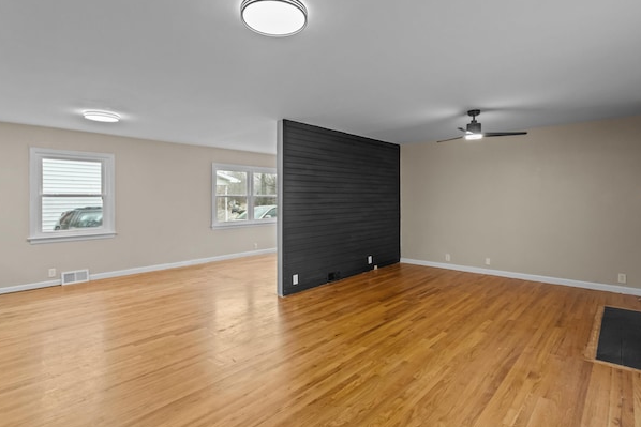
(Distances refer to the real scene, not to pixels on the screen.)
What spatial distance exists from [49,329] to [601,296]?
271 inches

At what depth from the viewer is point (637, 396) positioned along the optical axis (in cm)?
229

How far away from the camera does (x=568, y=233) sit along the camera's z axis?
5167 mm

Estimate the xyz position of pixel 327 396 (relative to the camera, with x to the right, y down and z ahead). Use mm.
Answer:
(51, 1277, 2332)

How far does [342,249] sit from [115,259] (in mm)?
4072

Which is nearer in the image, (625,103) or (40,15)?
(40,15)

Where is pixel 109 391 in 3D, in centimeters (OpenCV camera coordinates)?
(-151, 128, 244)

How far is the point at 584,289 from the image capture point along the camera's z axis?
4.94 metres

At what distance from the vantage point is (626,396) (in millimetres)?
2291

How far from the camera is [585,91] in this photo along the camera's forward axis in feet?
11.3

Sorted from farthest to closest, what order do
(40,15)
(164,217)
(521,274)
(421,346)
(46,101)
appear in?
1. (164,217)
2. (521,274)
3. (46,101)
4. (421,346)
5. (40,15)

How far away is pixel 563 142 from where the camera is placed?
204 inches

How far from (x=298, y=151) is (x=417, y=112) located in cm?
178

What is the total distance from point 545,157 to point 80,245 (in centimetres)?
786

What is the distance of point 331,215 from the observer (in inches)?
218

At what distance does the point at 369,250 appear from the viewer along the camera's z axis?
6337 mm

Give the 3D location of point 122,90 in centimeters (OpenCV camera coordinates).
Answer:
(-206, -129, 347)

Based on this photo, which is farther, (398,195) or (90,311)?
(398,195)

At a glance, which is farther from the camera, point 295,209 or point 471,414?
point 295,209

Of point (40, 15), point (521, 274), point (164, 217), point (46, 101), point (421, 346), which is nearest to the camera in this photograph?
point (40, 15)

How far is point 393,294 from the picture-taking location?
4.77 m

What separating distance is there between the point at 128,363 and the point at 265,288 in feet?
8.05

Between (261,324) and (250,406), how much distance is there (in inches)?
57.2
